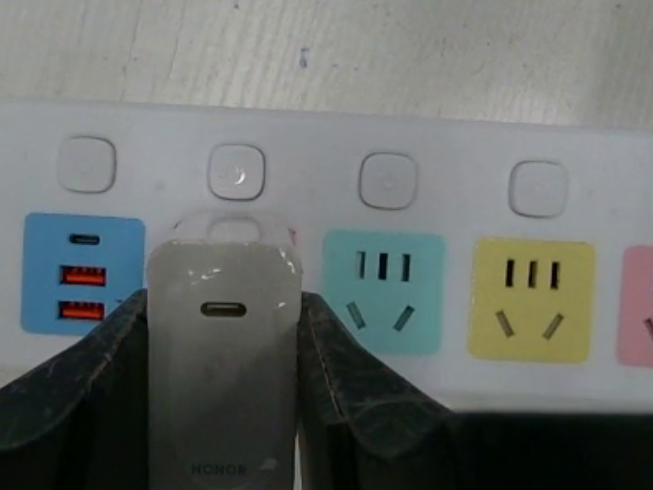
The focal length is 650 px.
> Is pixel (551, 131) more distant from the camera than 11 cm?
yes
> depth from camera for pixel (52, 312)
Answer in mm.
About 175 mm from the camera.
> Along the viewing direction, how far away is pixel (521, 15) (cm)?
About 22 cm from the camera.
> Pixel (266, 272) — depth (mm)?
The camera is 121 mm from pixel (266, 272).
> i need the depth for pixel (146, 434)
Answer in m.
That's 0.12 m.
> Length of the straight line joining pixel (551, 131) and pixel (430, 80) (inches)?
2 in
